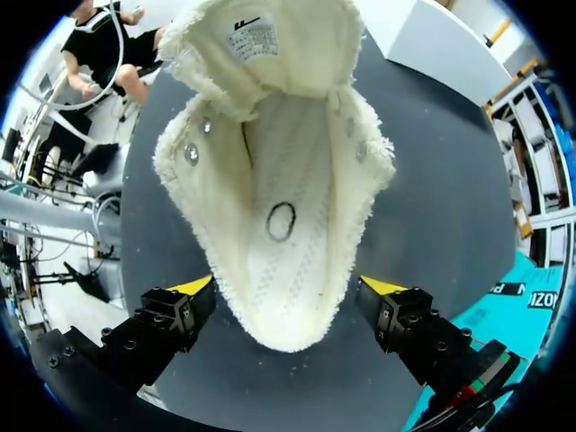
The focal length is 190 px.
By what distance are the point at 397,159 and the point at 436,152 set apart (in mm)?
73

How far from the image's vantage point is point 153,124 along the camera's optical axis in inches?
6.69

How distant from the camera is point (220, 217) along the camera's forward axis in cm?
10.6

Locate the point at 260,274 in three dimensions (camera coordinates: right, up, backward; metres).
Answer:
(-0.020, -0.045, -0.136)

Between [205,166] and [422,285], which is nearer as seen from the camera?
[205,166]

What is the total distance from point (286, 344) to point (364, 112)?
0.136m

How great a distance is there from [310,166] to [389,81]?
19.2 centimetres

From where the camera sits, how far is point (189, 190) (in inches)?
2.93

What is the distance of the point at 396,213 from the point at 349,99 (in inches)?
5.02

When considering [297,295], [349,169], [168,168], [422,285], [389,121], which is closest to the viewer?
[168,168]

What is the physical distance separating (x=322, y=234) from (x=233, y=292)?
0.260 feet

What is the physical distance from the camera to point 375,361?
0.143 meters

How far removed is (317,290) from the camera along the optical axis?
0.447 ft

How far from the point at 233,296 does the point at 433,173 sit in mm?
234

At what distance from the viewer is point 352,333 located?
0.485ft

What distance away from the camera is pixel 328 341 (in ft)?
0.480

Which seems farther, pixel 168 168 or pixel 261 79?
pixel 261 79

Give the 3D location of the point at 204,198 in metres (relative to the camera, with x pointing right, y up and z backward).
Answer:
(-0.041, 0.007, -0.088)

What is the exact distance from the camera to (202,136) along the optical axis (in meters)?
0.081

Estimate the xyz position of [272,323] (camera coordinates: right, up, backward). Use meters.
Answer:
(-0.011, -0.078, -0.120)

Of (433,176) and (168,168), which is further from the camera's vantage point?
(433,176)

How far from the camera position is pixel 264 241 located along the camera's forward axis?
0.473 ft

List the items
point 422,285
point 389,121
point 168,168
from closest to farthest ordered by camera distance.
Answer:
point 168,168 → point 422,285 → point 389,121
